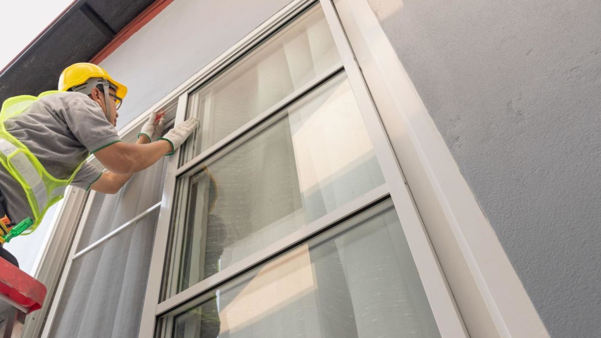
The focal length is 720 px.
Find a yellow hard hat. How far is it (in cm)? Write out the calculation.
Position in the image: (86, 75)
Opposite edges: (62, 73), (127, 87)
Span in the image = sqrt((127 - 62)**2 + (87 - 73)**2) = 66 px
True span ~ 25.7 cm
Distance = focal length * true span / span in the image = 720 * 25.7 / 66 = 280.4 cm
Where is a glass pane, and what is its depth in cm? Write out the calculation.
Position in the image: (273, 183)
Opposite edges: (169, 285), (360, 116)
Span in the image = sqrt((360 - 169)**2 + (285 - 116)**2) = 255 px
True span ~ 71.2 cm
Distance = focal length * true span / span in the image = 720 * 71.2 / 255 = 201.0 cm
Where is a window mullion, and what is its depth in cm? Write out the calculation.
Position in the image: (271, 249)
Opposite edges: (155, 311), (387, 188)
Span in the image = sqrt((387 - 155)**2 + (311 - 188)**2) = 263 px
True span ~ 64.5 cm
Distance = focal length * true span / span in the image = 720 * 64.5 / 263 = 176.6 cm
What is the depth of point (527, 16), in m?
1.655
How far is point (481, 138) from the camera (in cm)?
150.9
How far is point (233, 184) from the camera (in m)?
2.154
